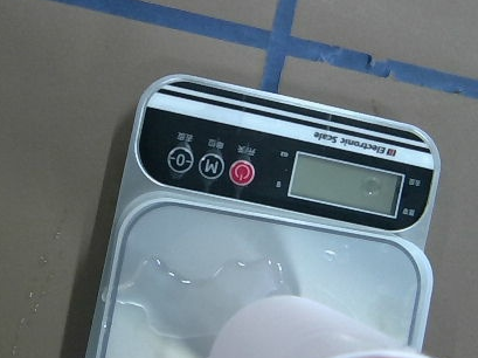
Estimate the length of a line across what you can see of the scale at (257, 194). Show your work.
Physical size: about 14.6 cm
Edges: (108, 252), (426, 319)
Apparent size = sqrt((426 - 108)^2 + (319 - 252)^2) = 325 px
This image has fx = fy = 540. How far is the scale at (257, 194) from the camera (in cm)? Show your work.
Depth = focal length * physical size / apparent size = 540 * 14.6 / 325 = 24.3 cm
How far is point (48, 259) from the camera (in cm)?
26.3
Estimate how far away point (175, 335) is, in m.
0.23
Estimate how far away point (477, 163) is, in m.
0.29
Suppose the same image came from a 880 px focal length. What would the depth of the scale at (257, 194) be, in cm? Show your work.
Depth = focal length * physical size / apparent size = 880 * 14.6 / 325 = 39.5 cm
